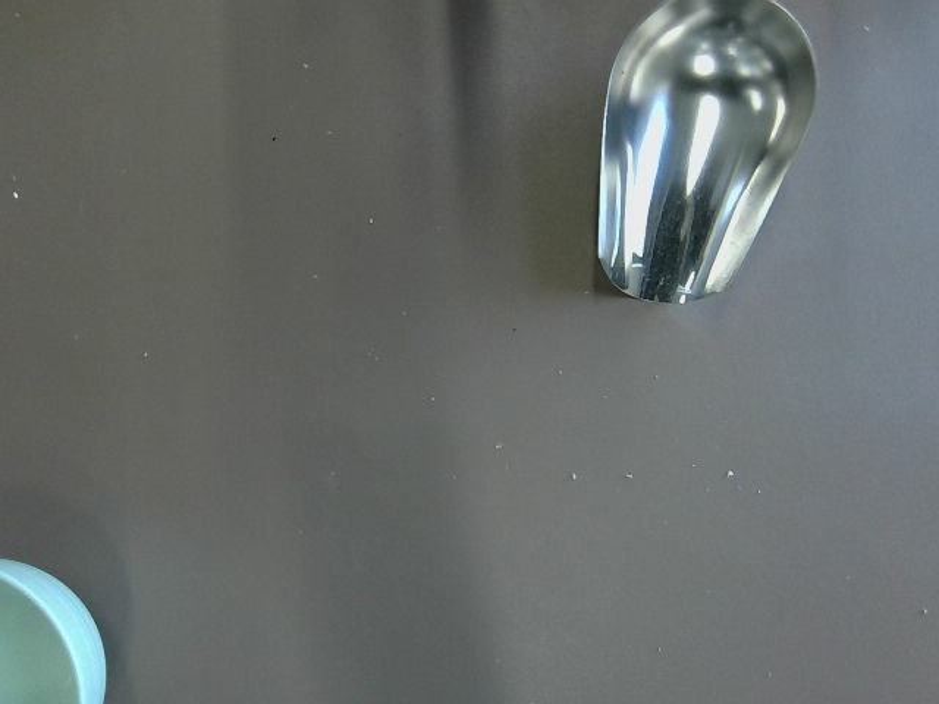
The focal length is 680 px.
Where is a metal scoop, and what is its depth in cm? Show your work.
Location: (712, 79)
Opposite edges: (604, 142), (792, 156)
Size in pixels = √((792 - 604)² + (156 - 142)²) = 189 px
Actual size ≈ 9.0 cm
Depth = focal length × actual size / size in pixels = 680 × 9.0 / 189 = 32.4 cm
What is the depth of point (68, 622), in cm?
32.2
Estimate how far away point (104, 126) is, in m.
0.371
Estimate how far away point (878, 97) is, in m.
0.350
